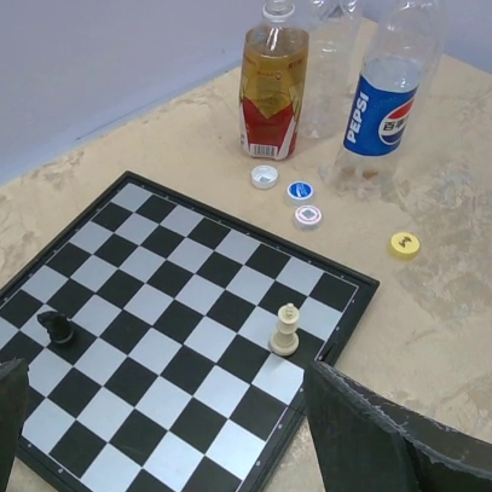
> If I widen the canvas only on the side where the Pepsi bottle at 404,53 lies relative to the gripper, do I extend the right or left edge?
right
> If a spotlight crossed the photo starting at the left edge, would it light the Pepsi bottle at 404,53 before or after lighting the centre?
after
> With columns numbered from the right edge, is the column shift that would bring the chessboard at 165,417 to the centre negative or positive?
negative
